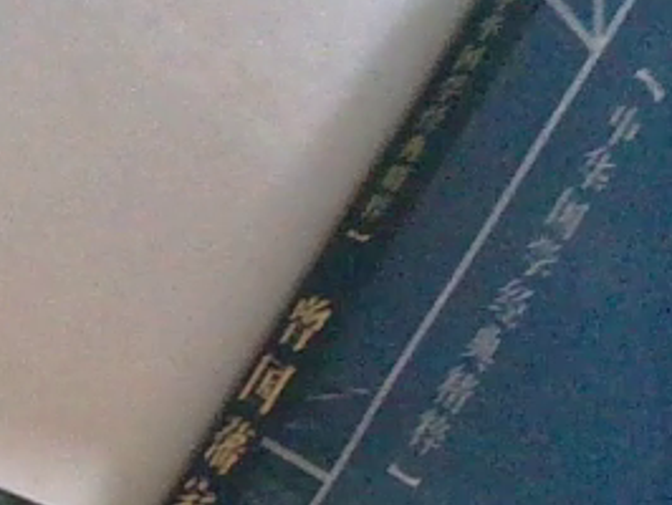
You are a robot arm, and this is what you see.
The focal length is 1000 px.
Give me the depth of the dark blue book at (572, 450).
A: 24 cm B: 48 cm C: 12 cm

C

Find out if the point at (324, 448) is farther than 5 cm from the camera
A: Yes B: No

A

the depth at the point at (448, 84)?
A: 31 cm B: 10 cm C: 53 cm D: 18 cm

B

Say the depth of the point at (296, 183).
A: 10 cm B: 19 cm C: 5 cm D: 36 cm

A

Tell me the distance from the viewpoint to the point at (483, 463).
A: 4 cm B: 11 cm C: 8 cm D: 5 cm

B

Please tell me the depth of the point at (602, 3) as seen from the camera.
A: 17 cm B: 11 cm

B

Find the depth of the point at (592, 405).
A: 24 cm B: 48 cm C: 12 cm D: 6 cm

C

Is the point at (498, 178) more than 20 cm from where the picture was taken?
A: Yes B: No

B

